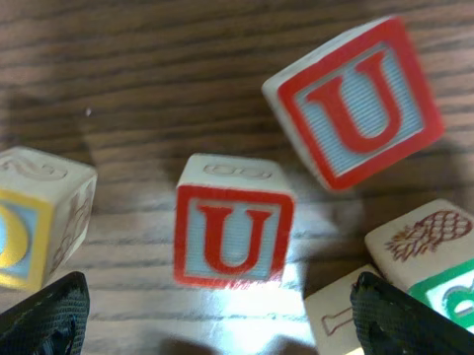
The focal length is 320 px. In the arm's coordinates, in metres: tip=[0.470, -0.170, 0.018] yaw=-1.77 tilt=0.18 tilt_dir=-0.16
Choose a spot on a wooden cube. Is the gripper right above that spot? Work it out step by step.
Wooden cube: at (444, 256)
Spot straight below the gripper: (215, 251)
Error right in the picture: about 0.065 m
Error up in the picture: about 0.013 m
Picture right, in the arm's axes = (cos(yaw), sin(yaw)) = (cos(-1.77), sin(-1.77)) = (-0.198, -0.980)
Picture up, in the arm's axes = (-sin(yaw), cos(yaw)) = (0.980, -0.198)
Move = error right * picture right + error up * picture up = 0.065 * (-0.198, -0.980) + 0.013 * (0.980, -0.198) = (0.000, -0.066) m
Target = tip + move = (0.470, -0.170) + (0.000, -0.066) = (0.470, -0.236) m
Distance to move = sqrt(0.000^2 + (-0.066)^2) = 0.066 m
Lined up (within 0.02 m)? 0.066 >= 0.02, so no
